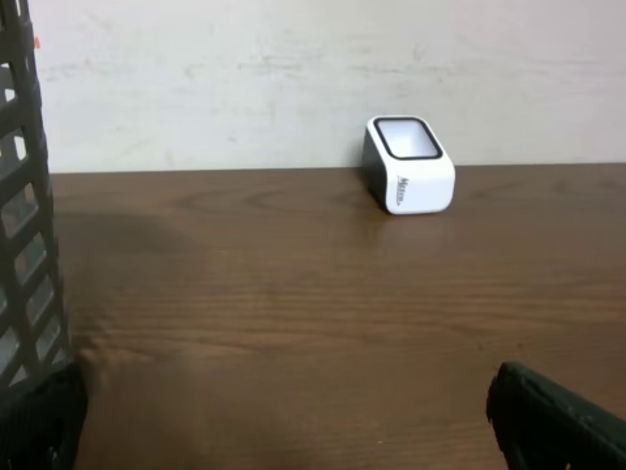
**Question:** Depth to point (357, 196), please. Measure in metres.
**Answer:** Somewhere near 0.548 m.

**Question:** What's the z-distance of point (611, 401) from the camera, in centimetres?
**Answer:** That's 30.9 cm.

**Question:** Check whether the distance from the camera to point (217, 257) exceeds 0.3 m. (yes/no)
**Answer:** Yes.

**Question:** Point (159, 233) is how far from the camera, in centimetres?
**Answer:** Maybe 44.5 cm.

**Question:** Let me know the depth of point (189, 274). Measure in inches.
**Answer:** That's 15.3 in.

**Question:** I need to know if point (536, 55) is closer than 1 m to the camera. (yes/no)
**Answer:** Yes.

